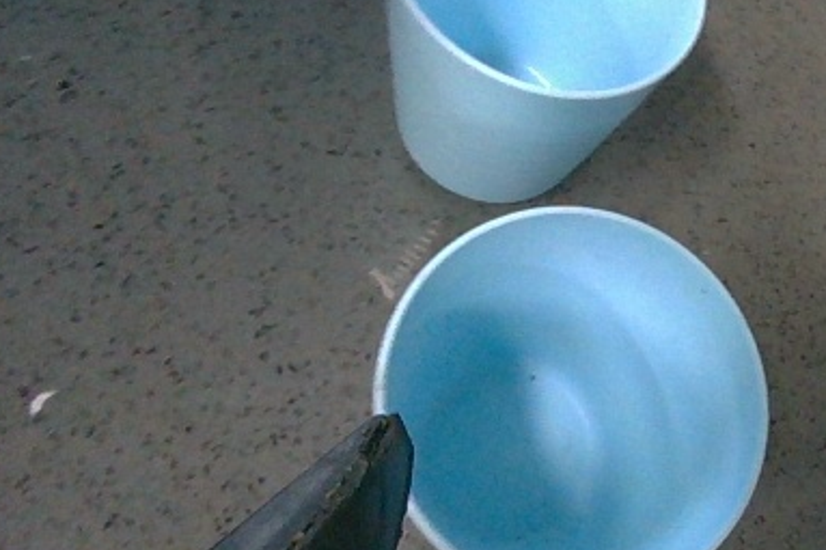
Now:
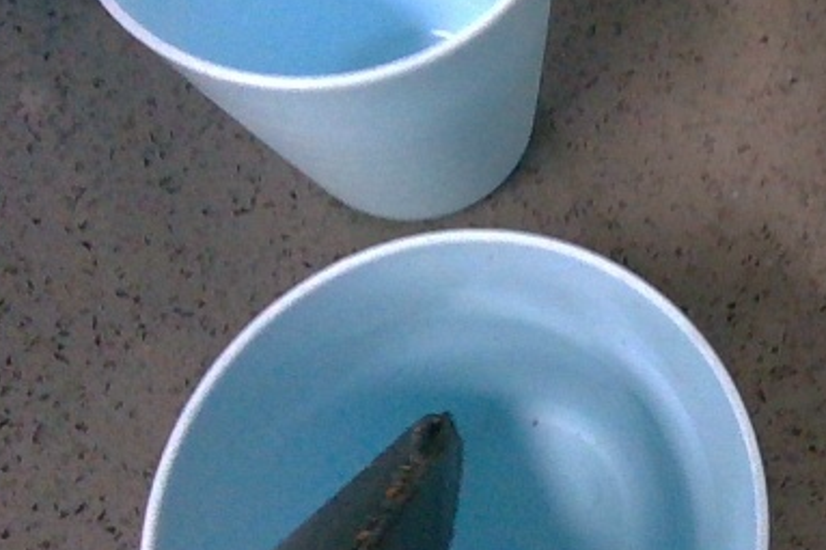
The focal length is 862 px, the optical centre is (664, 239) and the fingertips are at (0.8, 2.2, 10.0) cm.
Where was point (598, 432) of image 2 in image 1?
[582, 398]
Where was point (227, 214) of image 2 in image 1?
[321, 151]
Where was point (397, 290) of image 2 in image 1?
[540, 243]
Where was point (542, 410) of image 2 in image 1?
[540, 370]
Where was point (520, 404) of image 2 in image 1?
[527, 360]
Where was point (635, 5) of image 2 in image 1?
[665, 90]
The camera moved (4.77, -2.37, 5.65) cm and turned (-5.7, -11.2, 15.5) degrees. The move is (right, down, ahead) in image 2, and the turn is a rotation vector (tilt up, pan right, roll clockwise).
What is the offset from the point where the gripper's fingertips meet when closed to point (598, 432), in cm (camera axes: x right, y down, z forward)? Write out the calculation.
Same point in image 1: (582, 398)
Lens distortion: small
Corrected for the turn = (582, 398) rotated by (5.7, 11.2, -15.5) degrees = (783, 305)
Shift in x = 783 - 598 = 185 px
Pixels from centre = 783 - 664 = 119 px
Depth = (focal length * move right - pixels from centre * move ahead) / shift = (862 * 4.77 - 119 * 5.65) / 185 = (4111.74 - 672.35) / 185 = 3439.39 / 185 = 18.6 cm
Right of the camera = (x - centre x) * depth / focal length = (598 - 664) * 18.6 / 862 = -1.4 cm
Down from the camera = (y - centre y) * depth / focal length = (432 - 239) * 18.6 / 862 = 4.2 cm
Offset = (right, down, depth) - fingertips = (-1.4, 4.2, 18.6) - (0.8, 2.2, 10.0) = (-2.2, 2.0, 8.6) cm
Would closing now pinch that exact spot? no
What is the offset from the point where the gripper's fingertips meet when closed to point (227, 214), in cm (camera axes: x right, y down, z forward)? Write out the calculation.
Same point in image 1: (321, 151)
Lens distortion: small
Corrected for the turn = (321, 151) rotated by (5.7, 11.2, -15.5) degrees = (479, 141)
Shift in x = 479 - 227 = 252 px
Pixels from centre = 479 - 664 = -185 px
Depth = (focal length * move right - pixels from centre * move ahead) / shift = (862 * 4.77 - (-185) * 5.65) / 252 = (4111.74 - (-1045.25)) / 252 = 5156.99 / 252 = 20.5 cm
Right of the camera = (x - centre x) * depth / focal length = (227 - 664) * 20.5 / 862 = -10.4 cm
Down from the camera = (y - centre y) * depth / focal length = (214 - 239) * 20.5 / 862 = -0.6 cm
Offset = (right, down, depth) - fingertips = (-10.4, -0.6, 20.5) - (0.8, 2.2, 10.0) = (-11.2, -2.8, 10.5) cm
Would closing now pinch that exact spot? no
